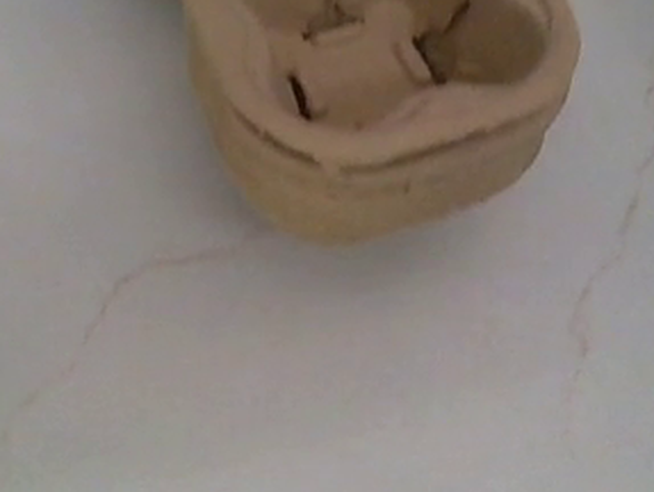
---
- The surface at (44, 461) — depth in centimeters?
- Approximately 27.6 centimetres
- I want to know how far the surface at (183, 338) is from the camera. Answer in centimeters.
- Approximately 29.7 centimetres
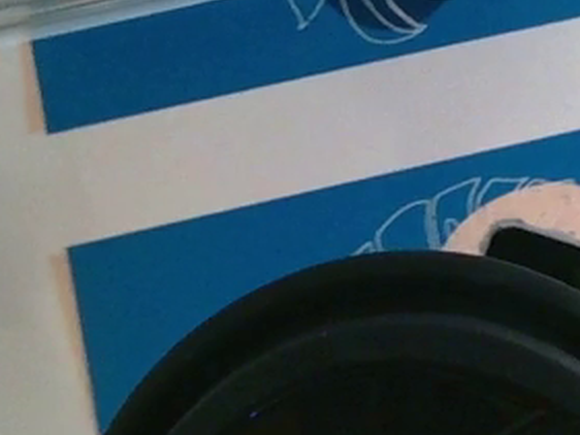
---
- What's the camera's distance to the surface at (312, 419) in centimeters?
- Approximately 8.9 centimetres
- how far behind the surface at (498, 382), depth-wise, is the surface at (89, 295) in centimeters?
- Approximately 68.5 centimetres
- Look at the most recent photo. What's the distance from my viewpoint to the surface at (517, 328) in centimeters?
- Approximately 9.3 centimetres
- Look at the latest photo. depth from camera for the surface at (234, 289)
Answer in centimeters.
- Approximately 75.9 centimetres
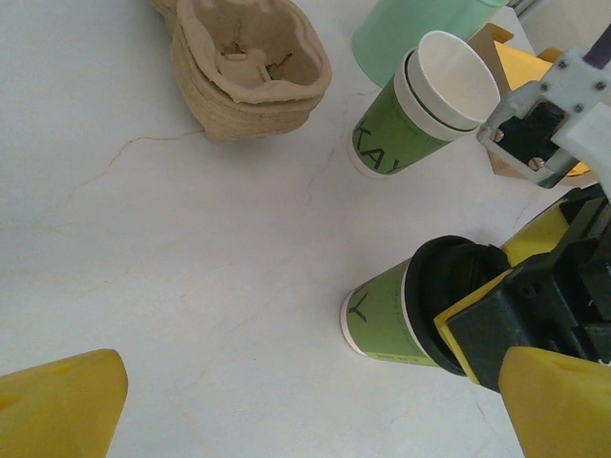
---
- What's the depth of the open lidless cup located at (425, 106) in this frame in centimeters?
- Approximately 29.1 centimetres
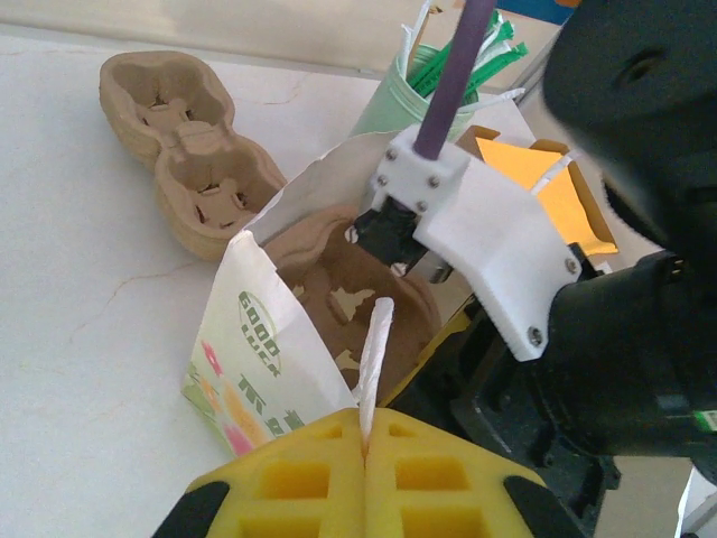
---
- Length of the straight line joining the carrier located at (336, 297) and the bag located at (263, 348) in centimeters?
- Approximately 9.5 centimetres
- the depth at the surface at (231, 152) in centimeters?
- Approximately 41.4 centimetres
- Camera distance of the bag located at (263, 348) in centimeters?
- Approximately 16.5 centimetres
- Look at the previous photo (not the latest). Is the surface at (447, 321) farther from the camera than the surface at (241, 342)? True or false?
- False
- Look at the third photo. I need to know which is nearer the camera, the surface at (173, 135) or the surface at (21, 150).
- The surface at (21, 150)
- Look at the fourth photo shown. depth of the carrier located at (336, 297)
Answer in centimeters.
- Approximately 25.7 centimetres
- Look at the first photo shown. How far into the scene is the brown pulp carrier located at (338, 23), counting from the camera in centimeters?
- Approximately 30.1 centimetres
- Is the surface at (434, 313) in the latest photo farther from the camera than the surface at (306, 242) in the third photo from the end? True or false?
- False
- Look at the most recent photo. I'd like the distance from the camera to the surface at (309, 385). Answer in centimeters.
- Approximately 15.1 centimetres
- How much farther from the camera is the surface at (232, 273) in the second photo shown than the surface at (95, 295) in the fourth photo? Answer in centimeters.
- 39.1 centimetres
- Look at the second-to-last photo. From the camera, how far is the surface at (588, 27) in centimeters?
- Approximately 66.6 centimetres
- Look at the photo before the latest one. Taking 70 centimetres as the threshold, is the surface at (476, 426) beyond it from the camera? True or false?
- False
